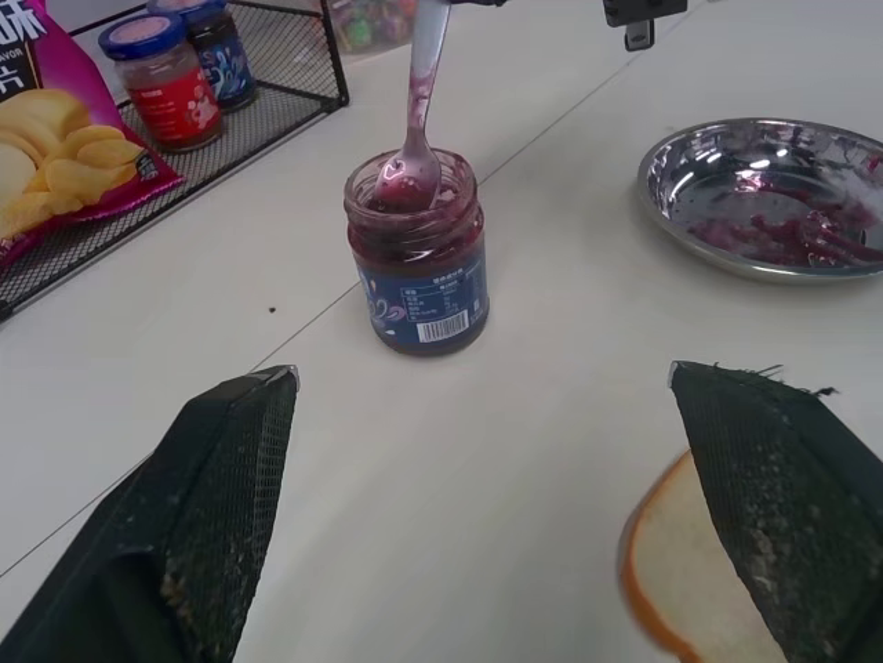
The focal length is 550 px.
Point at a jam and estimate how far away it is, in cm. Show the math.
Location: (418, 258)
Opposite edges: (353, 256), (483, 249)
Span in pixels = sqrt((483 - 353)^2 + (256 - 249)^2) = 130 px
Actual span: about 5.4 cm
Depth = focal length * actual span / span in pixels = 550 * 5.4 / 130 = 22.8 cm
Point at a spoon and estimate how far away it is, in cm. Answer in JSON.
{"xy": [409, 180], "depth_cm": 21.5}
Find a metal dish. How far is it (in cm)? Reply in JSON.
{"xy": [722, 185], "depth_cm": 31.2}
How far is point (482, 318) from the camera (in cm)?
25.5
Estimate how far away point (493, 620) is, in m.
0.178
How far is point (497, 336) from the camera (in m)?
0.263
